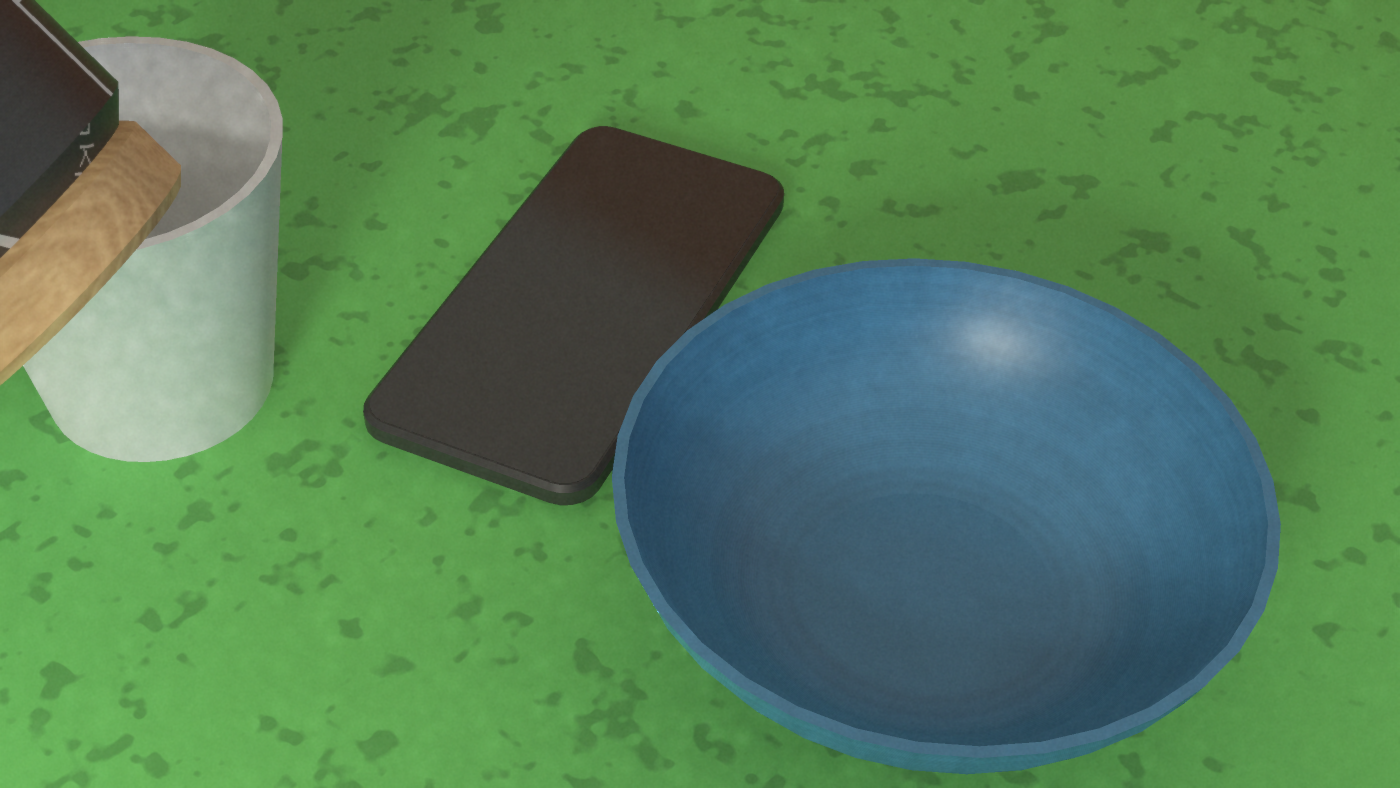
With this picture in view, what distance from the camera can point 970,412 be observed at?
55.2 cm

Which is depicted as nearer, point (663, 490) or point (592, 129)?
point (663, 490)

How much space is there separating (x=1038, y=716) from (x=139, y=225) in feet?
0.834

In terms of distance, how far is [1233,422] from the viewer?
1.659 feet

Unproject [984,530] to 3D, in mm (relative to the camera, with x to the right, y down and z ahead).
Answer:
(76, 36, 534)

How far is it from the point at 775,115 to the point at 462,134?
0.104 meters

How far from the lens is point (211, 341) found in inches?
20.54

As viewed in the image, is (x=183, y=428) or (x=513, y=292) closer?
(x=183, y=428)

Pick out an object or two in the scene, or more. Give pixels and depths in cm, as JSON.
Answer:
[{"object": "bowl", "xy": [945, 513], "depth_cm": 53.8}]

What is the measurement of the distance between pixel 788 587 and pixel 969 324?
0.092 m

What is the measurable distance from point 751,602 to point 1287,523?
0.151 meters

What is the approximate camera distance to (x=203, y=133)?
0.552m

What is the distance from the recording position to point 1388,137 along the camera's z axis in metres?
0.664

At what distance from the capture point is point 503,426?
1.809 feet

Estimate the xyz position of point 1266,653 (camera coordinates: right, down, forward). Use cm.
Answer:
(14.5, 6.6, 51.3)

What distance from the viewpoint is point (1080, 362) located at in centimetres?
54.1

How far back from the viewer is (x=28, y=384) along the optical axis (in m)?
0.570

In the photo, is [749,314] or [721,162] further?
[721,162]
